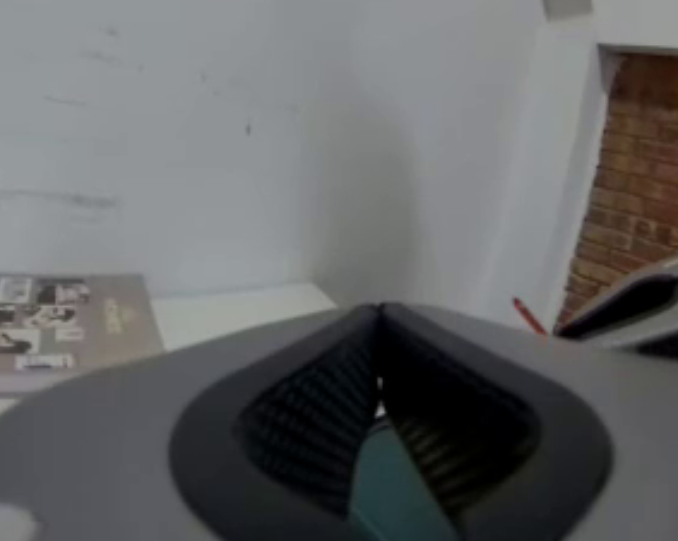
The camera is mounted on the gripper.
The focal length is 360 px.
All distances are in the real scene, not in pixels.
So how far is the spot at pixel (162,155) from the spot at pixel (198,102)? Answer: About 0.081m.
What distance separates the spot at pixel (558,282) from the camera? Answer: About 1.071m.
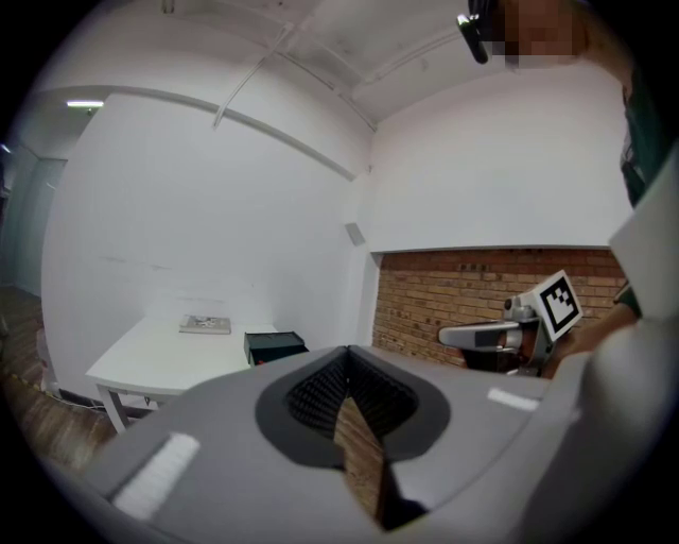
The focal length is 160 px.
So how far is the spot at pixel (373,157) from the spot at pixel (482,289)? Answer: About 1.604m.
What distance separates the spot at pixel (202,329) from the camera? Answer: About 0.606m.
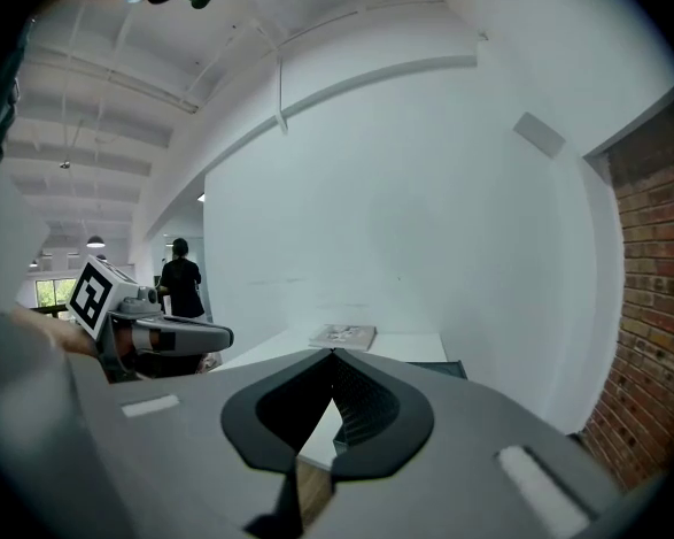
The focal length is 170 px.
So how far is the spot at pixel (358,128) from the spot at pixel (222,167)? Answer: About 1.179m.
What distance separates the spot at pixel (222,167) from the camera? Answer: About 1.174m.
